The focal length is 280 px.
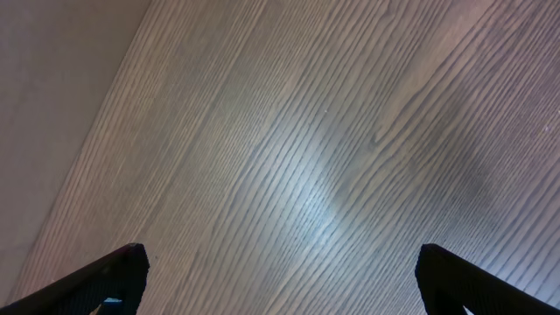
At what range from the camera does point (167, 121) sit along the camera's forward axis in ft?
1.324

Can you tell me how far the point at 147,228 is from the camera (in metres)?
0.410

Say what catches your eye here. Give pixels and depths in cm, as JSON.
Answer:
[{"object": "brown woodgrain bench", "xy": [351, 131], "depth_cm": 33.6}]

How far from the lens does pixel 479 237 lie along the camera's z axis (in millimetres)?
299

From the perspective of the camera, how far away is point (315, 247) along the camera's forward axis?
345mm

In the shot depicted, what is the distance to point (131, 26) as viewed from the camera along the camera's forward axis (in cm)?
41.4

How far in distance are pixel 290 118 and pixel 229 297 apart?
0.249 m

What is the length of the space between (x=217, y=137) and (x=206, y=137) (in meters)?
0.016

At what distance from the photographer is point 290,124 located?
356 millimetres

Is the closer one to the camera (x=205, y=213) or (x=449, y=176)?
(x=449, y=176)

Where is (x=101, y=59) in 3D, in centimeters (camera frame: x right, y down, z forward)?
(-25.3, -13.9, 40.6)

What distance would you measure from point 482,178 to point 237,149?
0.283 meters

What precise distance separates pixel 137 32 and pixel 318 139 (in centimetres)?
31.5

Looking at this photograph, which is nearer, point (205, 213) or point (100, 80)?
point (205, 213)

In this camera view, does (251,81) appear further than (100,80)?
No

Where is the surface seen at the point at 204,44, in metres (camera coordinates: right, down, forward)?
(-0.101, -0.155, 0.390)

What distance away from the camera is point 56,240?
1.494ft

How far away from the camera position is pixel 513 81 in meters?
0.293
